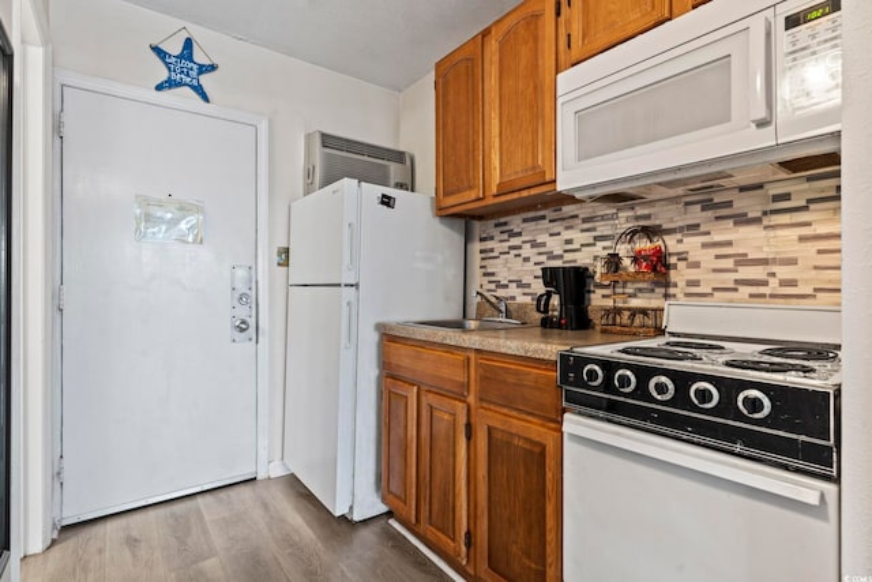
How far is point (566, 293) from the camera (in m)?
1.931
